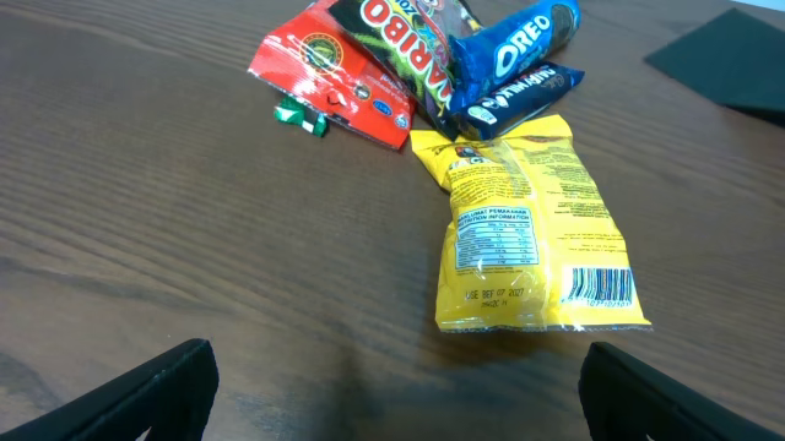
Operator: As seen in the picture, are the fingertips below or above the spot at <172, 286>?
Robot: below
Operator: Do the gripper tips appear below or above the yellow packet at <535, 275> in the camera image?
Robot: below
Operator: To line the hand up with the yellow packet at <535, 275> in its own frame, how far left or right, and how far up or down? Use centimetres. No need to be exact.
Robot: right by 7 cm and down by 4 cm
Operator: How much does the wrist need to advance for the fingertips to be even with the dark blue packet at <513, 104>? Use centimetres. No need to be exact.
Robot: 22 cm
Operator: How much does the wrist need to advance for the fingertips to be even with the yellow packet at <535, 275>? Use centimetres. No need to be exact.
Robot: 9 cm
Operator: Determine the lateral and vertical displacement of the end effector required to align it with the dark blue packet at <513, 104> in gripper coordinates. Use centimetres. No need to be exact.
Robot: right by 8 cm and up by 2 cm
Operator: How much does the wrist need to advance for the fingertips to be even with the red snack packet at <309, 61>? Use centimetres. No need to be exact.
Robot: 21 cm
